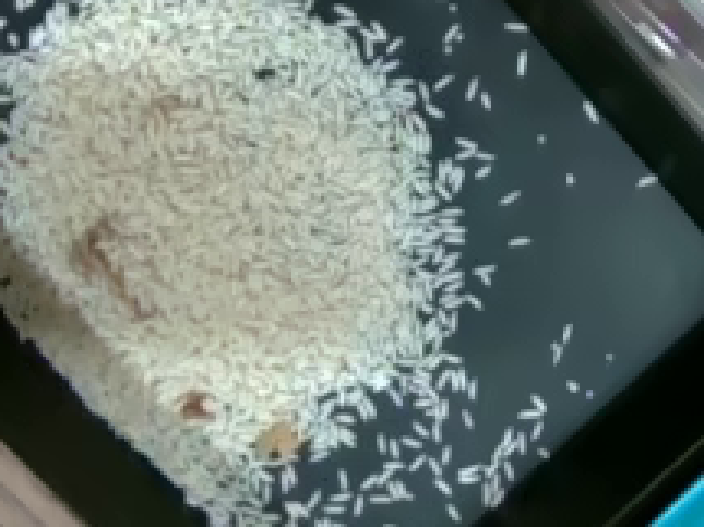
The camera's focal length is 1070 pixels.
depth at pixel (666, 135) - 30.5 cm
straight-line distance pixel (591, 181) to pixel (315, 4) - 9.6 cm
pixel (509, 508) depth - 32.5 cm
